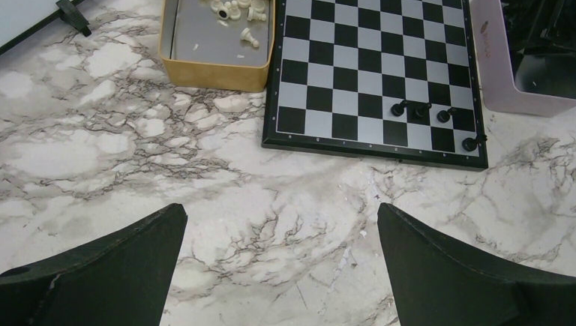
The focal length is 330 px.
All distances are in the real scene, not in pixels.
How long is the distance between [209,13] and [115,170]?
223mm

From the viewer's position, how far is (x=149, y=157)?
354 millimetres

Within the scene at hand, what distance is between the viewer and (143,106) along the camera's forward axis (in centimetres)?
36.9

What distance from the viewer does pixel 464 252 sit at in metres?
0.087

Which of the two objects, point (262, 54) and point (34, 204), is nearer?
point (34, 204)

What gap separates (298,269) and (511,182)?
0.987 feet

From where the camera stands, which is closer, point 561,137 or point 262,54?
point 262,54

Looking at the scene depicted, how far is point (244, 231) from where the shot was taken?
34.6cm

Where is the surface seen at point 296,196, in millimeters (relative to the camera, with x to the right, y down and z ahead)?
(10, 38, 365)

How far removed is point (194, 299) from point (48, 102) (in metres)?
0.262

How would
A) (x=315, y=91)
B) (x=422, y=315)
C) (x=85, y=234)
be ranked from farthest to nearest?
(x=315, y=91), (x=85, y=234), (x=422, y=315)

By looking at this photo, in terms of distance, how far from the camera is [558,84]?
0.429 metres

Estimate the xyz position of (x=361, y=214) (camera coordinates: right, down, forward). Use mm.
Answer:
(84, 60, 370)

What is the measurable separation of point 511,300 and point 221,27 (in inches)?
16.57

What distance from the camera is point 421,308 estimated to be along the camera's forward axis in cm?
9.8

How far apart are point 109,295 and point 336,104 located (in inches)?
13.14

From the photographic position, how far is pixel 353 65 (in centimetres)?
40.6

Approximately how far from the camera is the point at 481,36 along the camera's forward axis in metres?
0.460

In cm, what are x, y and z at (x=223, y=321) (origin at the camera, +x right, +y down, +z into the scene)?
(-6.3, 15.7, 31.8)

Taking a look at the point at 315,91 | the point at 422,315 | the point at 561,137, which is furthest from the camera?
the point at 561,137

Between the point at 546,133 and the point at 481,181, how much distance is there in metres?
0.138

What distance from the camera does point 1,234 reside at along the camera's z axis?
12.30 inches

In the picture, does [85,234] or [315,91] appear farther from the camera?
[315,91]
